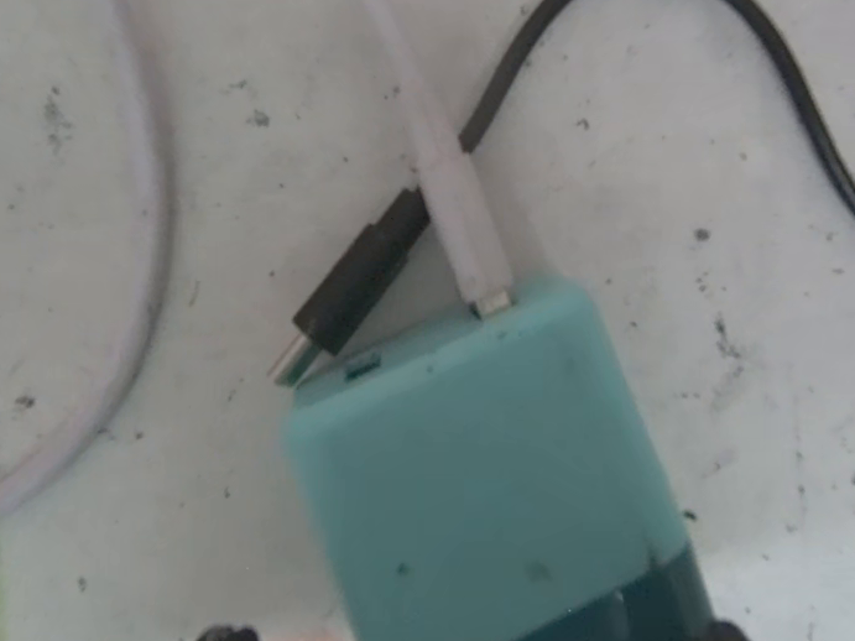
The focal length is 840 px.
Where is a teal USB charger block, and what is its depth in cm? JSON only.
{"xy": [483, 481], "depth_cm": 9.5}
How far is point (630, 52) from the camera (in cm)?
12.4
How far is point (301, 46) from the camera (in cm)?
11.7
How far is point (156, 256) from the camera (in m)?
0.114
